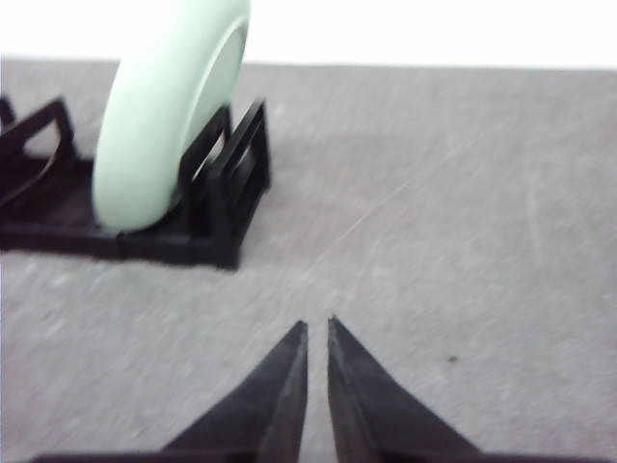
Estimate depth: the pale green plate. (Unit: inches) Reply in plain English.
Roughly 8.7 in.
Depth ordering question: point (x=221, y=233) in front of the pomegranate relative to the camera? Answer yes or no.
This image doesn't seem to have a pomegranate in it.
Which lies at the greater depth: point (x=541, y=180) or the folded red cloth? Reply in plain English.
I can't tell, because I don't see any folded red cloth.
